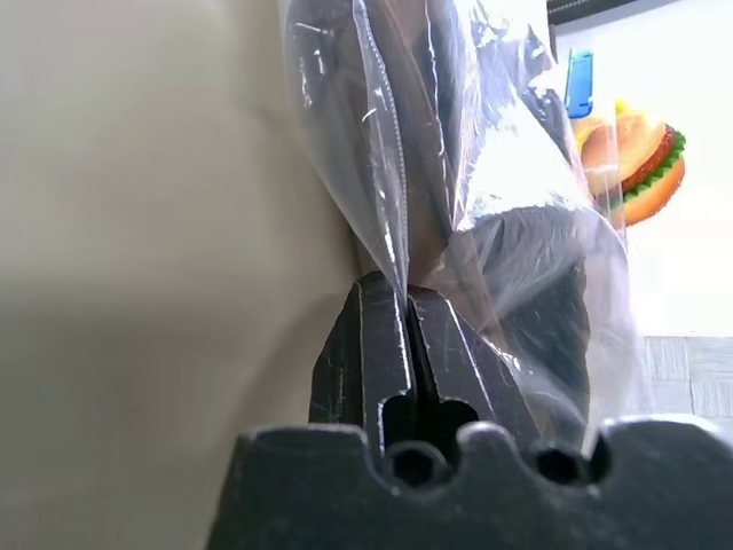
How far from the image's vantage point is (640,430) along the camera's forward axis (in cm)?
5.2

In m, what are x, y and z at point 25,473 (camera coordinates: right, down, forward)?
(-0.057, 0.034, 0.076)

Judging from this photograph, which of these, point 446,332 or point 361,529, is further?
point 446,332

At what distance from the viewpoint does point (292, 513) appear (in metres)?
0.050

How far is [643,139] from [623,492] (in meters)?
0.350

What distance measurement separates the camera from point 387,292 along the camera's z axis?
0.087m

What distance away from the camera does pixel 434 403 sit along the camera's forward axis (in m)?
0.066

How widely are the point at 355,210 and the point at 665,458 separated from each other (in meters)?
0.068

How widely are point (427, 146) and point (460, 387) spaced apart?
0.059m

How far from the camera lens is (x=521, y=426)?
6.3 centimetres

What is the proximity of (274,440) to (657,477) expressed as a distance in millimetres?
44

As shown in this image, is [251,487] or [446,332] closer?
[251,487]

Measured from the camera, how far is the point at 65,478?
8.0 centimetres

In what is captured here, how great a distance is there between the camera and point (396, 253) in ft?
0.302

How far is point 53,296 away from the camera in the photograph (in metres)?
0.079

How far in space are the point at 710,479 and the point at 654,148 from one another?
0.347 metres

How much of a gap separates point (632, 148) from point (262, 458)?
14.25 inches

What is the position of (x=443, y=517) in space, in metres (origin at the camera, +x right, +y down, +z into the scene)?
(0.009, 0.026, 0.048)

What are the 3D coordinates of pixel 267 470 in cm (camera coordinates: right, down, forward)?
(-1.1, 2.4, 5.4)

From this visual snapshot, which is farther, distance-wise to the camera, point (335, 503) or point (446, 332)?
point (446, 332)

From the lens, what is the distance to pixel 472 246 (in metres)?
0.106
